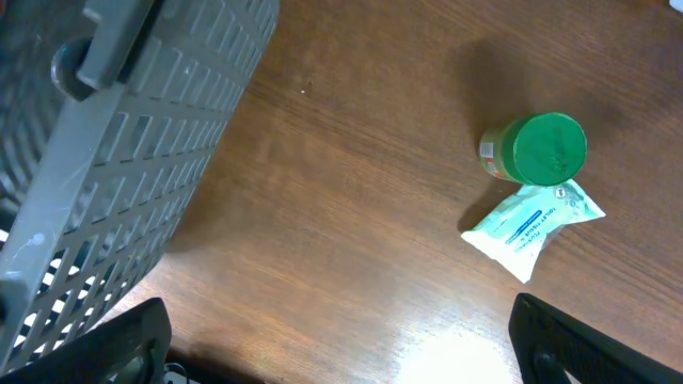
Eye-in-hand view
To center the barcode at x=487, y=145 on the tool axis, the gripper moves 14.9 cm to the right and 4.2 cm down.
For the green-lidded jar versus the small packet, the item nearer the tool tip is the green-lidded jar.
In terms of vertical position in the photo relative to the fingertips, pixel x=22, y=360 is further down.
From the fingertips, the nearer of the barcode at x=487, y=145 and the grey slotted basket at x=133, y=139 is the grey slotted basket.
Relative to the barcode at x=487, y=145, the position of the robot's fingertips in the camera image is lower.
